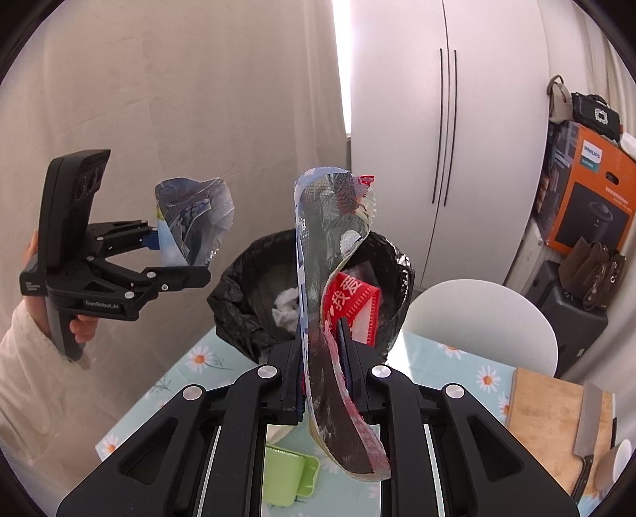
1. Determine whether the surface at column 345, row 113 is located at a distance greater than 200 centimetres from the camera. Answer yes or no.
No.
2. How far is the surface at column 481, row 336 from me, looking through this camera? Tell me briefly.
About 40.6 centimetres.
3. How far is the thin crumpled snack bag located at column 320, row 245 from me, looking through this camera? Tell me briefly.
It's about 10.4 centimetres away.
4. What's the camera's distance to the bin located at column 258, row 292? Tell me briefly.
Its depth is about 38.7 centimetres.
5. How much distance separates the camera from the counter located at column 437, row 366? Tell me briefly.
I'd estimate 36.8 centimetres.
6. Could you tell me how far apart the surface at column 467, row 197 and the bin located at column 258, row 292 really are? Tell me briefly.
approx 108.8 centimetres
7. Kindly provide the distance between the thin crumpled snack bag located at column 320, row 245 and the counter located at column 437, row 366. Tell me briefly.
Best guess: 38.8 centimetres.
